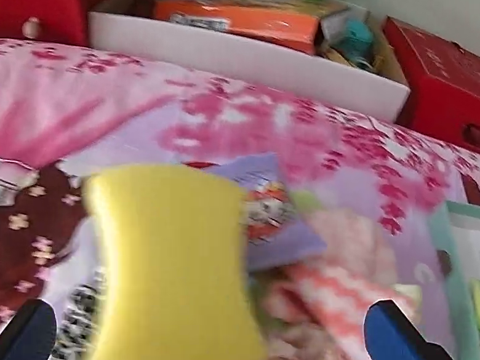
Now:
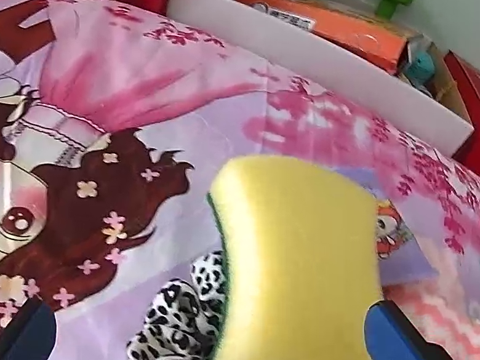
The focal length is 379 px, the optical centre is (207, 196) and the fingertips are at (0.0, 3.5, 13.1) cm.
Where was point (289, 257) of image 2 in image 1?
[150, 254]
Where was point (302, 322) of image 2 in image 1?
[168, 311]
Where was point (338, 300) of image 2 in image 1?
[202, 287]
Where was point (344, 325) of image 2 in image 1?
[209, 309]
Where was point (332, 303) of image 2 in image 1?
[195, 290]
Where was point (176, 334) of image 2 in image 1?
[84, 331]
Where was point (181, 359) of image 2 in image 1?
[80, 350]
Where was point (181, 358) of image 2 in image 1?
[80, 349]
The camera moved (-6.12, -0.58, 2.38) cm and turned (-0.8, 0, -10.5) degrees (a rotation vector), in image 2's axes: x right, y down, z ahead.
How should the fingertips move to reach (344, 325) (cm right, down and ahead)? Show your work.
In image 1: (209, 309)
Lens distortion: too large to triangulate
Depth ≈ 12.4 cm
Right of the camera ≈ 4.9 cm
Down from the camera ≈ 4.6 cm
Offset = (right, down, depth) − fingertips = (4.9, 4.6, 12.4) − (0.0, 3.5, 13.1) = (4.9, 1.1, -0.7) cm
Between the fingers? maybe
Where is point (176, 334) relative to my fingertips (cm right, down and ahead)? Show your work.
In image 1: (84, 331)
Lens distortion: too large to triangulate
Depth ≈ 15.2 cm
Right of the camera ≈ -1.3 cm
Down from the camera ≈ 5.8 cm
Offset = (right, down, depth) − fingertips = (-1.3, 5.8, 15.2) − (0.0, 3.5, 13.1) = (-1.3, 2.3, 2.1) cm
Between the fingers? no
